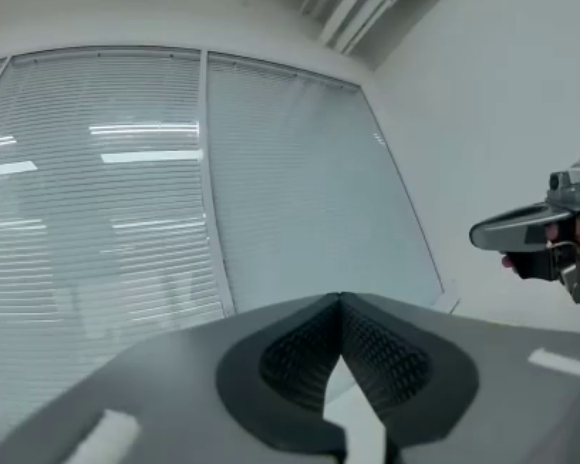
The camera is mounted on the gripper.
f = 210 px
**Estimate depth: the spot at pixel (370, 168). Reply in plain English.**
The distance between the lens and the spot at pixel (370, 168) is 112 centimeters.

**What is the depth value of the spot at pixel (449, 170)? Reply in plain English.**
Relative to the camera, the spot at pixel (449, 170) sits at a depth of 103 centimeters.

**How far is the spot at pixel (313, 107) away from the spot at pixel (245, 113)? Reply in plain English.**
The actual distance between the spot at pixel (313, 107) and the spot at pixel (245, 113) is close to 41 centimeters.

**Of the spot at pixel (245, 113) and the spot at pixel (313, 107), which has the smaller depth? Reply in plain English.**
Of the spot at pixel (245, 113) and the spot at pixel (313, 107), the shallower in depth is the spot at pixel (245, 113).

